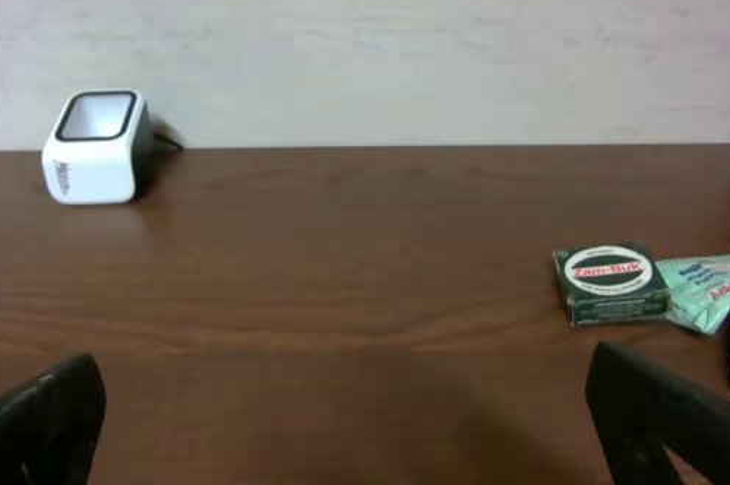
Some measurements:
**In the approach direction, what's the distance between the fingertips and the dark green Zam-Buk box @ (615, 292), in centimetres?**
20.8

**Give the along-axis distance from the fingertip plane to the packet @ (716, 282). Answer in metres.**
0.217

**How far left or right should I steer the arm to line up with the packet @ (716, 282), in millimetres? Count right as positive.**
270

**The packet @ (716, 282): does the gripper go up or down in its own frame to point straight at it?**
down

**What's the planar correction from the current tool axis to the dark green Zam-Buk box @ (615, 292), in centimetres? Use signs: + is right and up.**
19.3, -11.2

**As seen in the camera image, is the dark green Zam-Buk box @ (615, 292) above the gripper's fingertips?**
yes

